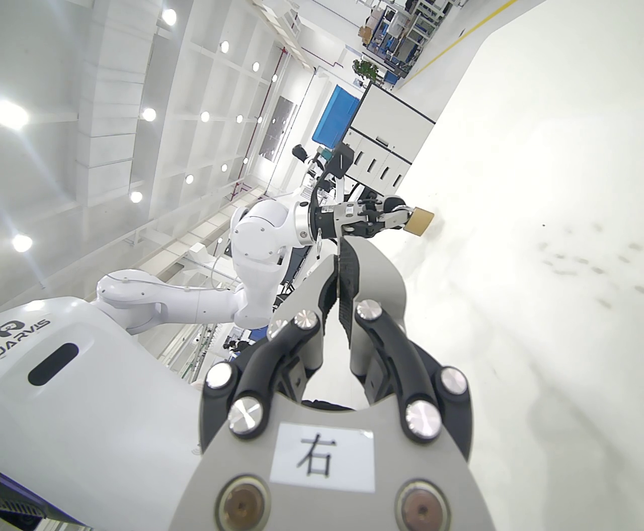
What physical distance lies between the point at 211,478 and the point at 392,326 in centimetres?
6.2

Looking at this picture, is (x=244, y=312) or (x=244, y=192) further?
(x=244, y=192)

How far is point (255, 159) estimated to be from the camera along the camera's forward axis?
18.896 feet

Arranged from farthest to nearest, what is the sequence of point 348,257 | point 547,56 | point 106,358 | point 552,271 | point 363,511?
1. point 106,358
2. point 547,56
3. point 552,271
4. point 348,257
5. point 363,511

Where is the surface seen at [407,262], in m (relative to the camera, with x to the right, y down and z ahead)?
(0.149, 0.012, 0.420)

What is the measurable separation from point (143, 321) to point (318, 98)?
20.312 feet

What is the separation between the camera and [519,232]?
21.9 centimetres

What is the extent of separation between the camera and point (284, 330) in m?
0.082

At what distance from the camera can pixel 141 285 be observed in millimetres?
486

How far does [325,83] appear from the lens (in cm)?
537.1

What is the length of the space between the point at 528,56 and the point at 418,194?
258 mm

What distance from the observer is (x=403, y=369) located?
0.068 metres

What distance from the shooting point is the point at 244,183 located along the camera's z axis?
5871mm

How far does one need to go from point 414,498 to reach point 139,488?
0.436m

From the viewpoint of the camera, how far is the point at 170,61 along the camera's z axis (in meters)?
3.049

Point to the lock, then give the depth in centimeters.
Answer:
(420, 220), 38.2 centimeters

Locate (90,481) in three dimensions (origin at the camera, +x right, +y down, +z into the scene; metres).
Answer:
(-0.292, 0.284, 0.261)

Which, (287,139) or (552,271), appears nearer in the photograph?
(552,271)
